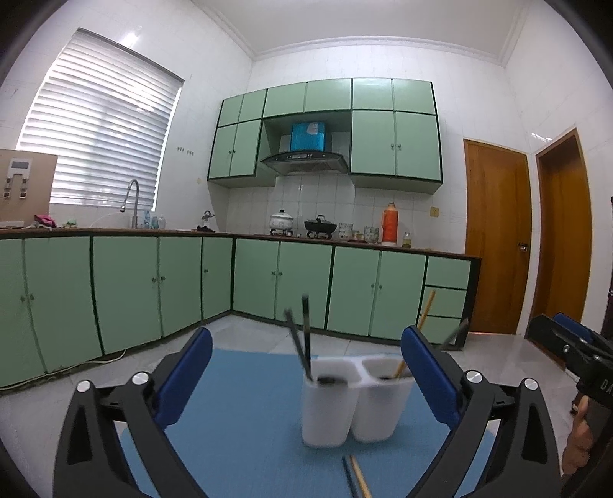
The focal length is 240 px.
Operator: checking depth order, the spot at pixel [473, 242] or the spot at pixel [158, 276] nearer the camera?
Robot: the spot at pixel [158, 276]
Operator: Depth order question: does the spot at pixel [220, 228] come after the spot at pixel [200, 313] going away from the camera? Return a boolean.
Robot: true
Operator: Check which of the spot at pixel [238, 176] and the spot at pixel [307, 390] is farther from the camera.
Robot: the spot at pixel [238, 176]
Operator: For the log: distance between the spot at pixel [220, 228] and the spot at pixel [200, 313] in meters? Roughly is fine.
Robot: ~1.2 m
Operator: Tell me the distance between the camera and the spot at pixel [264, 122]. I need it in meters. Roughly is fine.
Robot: ~2.1 m
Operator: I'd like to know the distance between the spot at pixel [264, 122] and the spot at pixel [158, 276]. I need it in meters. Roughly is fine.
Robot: ~1.8 m
